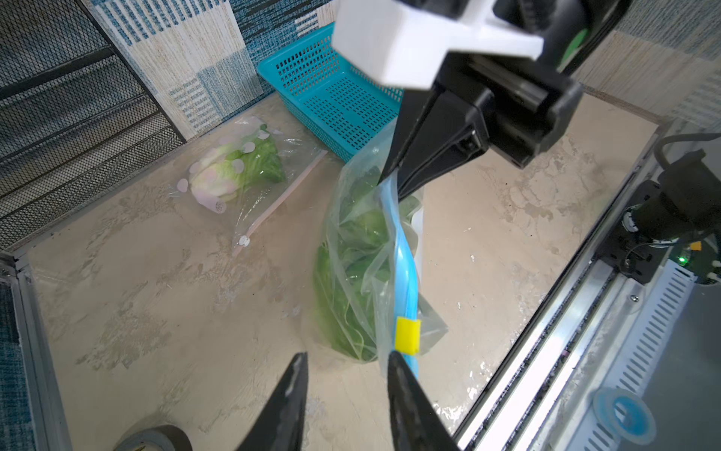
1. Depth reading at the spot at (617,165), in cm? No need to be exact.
48 cm
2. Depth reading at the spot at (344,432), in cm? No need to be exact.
32 cm
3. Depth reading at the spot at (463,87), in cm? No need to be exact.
13 cm
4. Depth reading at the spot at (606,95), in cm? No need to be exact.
57 cm
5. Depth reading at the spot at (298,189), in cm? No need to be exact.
50 cm
